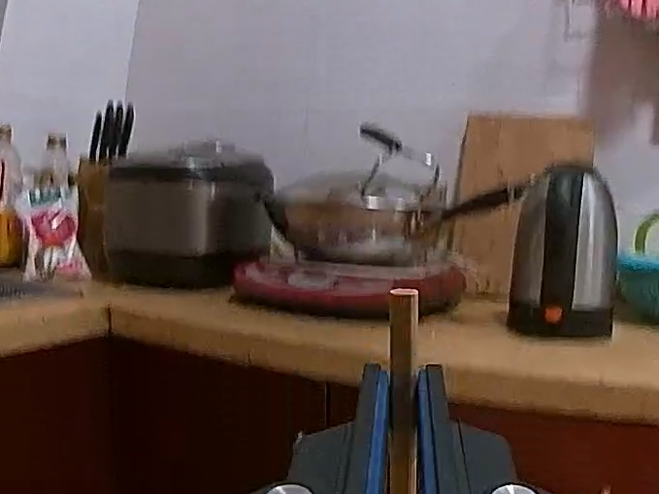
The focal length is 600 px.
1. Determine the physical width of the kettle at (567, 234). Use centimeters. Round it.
14
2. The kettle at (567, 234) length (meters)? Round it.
0.22
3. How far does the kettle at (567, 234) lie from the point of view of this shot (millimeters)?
727
